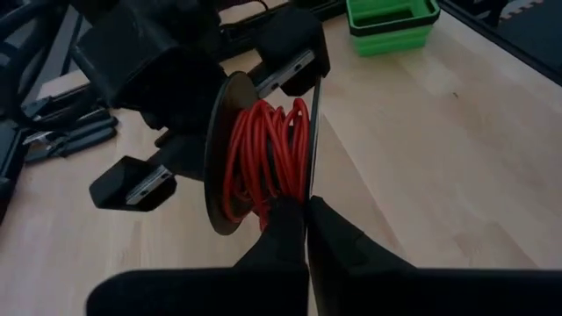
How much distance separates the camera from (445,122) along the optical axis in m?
0.325

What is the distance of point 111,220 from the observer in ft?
1.166

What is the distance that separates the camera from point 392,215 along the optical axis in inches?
10.98

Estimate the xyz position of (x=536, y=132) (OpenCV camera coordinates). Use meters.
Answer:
(0.264, -0.030, 0.293)

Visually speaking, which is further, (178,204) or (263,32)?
(178,204)

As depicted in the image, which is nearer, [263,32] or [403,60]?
[263,32]

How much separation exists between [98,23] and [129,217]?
0.889 ft

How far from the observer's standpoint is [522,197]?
260 mm

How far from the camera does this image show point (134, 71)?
13.9 centimetres

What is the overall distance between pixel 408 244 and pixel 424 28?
0.288 metres

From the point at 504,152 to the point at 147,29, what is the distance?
0.336 m

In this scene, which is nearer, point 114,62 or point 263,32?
point 114,62

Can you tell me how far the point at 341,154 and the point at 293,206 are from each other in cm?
25.1

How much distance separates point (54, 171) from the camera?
0.435 metres

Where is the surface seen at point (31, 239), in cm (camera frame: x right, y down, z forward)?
(-33.0, 10.3, 36.8)

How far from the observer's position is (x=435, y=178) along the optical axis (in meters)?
0.290

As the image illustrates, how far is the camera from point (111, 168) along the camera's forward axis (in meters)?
0.185
